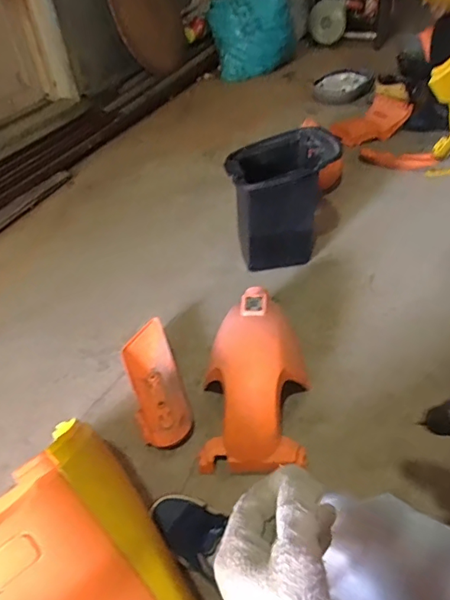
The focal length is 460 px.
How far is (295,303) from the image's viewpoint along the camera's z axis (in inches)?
50.17

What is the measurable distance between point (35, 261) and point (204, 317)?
0.61 m

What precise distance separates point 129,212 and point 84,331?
24.71 inches

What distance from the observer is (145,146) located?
7.103 feet

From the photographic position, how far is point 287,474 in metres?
0.37

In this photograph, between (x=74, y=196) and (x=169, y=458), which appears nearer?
(x=169, y=458)

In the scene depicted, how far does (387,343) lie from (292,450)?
47.2 centimetres

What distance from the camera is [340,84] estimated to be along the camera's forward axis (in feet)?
7.79

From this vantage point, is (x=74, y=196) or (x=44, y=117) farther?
(x=44, y=117)

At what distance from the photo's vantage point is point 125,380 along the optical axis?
1.11 meters

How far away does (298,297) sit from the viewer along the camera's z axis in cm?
128.6

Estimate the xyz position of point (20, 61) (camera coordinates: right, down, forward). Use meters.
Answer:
(-0.891, -1.044, 2.066)

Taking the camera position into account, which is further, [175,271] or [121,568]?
[175,271]

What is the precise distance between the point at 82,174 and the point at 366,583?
6.026 ft

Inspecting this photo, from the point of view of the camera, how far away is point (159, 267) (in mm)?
1505

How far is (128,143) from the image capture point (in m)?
2.16

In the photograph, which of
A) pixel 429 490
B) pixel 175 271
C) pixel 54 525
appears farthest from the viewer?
pixel 175 271

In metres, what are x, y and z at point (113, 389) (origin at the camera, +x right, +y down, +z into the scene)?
(-0.257, 0.208, 1.110)

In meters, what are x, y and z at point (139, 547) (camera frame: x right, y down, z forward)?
(-0.109, 0.321, 0.623)

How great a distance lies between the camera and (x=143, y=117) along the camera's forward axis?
7.513ft

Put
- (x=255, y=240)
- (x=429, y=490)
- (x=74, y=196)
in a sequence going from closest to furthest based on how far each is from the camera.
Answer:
(x=429, y=490)
(x=255, y=240)
(x=74, y=196)

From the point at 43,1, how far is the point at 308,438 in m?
2.08

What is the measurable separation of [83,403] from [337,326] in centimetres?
66.0
